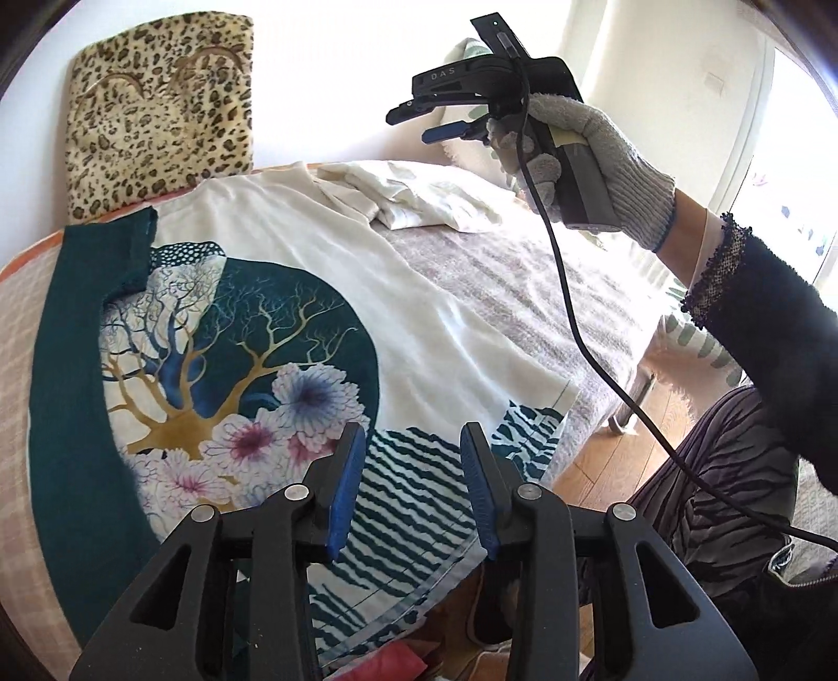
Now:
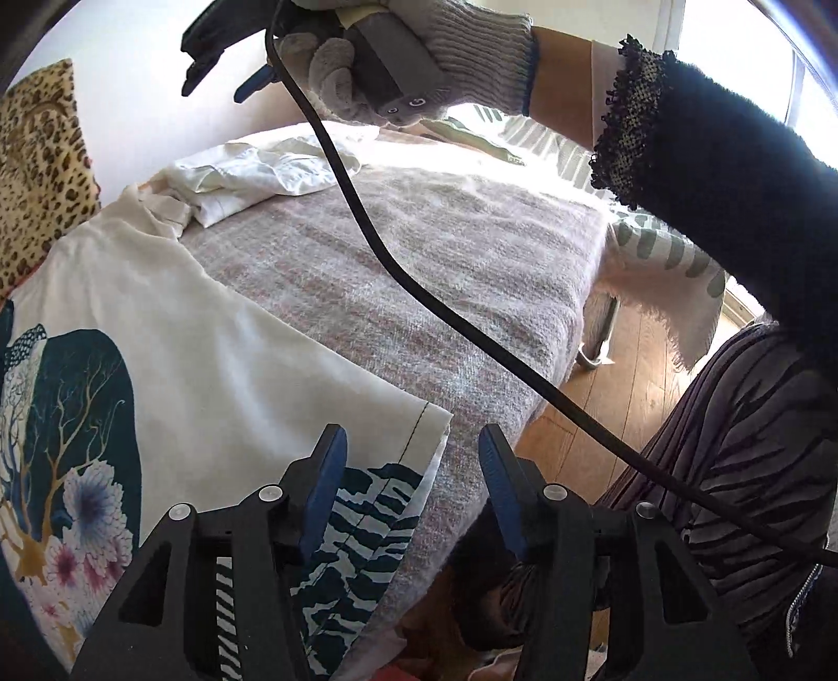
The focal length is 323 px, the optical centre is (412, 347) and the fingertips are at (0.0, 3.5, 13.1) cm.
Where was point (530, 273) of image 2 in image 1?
[611, 333]
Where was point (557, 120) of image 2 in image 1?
[671, 264]
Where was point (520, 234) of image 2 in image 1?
[605, 306]
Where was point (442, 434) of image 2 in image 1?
[574, 399]
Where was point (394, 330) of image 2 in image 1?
[542, 342]
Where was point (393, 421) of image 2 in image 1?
[550, 387]
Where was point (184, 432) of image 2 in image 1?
[419, 363]
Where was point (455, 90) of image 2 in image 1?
[618, 227]
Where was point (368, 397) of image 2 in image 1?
[539, 371]
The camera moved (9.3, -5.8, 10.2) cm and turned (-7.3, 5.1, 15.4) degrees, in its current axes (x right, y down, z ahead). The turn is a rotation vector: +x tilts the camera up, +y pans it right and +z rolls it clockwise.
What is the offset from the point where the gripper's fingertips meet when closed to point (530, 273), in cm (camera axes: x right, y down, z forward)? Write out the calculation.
In image 1: (611, 333)
Lens distortion: too large to triangulate
Estimated depth: about 23.3 cm
Right of the camera: about 9.1 cm
Down from the camera: about -5.7 cm
From the fingertips = (right, down, depth) - fingertips = (9.1, -5.7, 23.3) - (0.0, 3.5, 13.1) = (9.1, -9.2, 10.2) cm
Between the fingers? no
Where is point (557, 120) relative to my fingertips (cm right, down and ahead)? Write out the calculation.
In image 1: (671, 264)
Lens distortion: too large to triangulate
Estimated depth: about 11.2 cm
Right of the camera: about 6.8 cm
Down from the camera: about -10.7 cm
From the fingertips = (right, down, depth) - fingertips = (6.8, -10.7, 11.2) - (0.0, 3.5, 13.1) = (6.8, -14.2, -1.9) cm
Between the fingers? no
